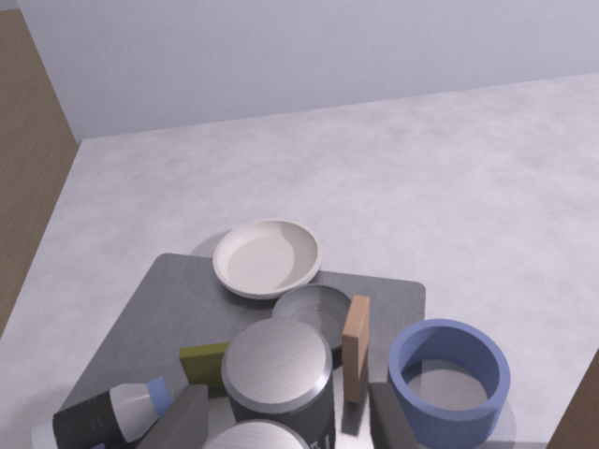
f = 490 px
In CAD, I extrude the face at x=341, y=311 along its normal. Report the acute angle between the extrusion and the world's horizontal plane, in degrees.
49°
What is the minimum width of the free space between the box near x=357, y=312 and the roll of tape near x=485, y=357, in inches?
0.8 in
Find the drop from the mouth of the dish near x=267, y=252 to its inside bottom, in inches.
0.6 in
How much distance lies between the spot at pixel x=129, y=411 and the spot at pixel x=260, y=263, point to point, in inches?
8.4 in
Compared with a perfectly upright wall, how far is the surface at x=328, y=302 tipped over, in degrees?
48°
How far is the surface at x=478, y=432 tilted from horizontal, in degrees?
90°
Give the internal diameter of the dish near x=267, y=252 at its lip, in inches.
4.3 in
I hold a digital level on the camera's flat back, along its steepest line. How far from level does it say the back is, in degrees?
50°
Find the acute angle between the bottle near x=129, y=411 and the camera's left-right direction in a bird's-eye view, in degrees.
26°
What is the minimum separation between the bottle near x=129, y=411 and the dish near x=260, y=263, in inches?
4.5 in
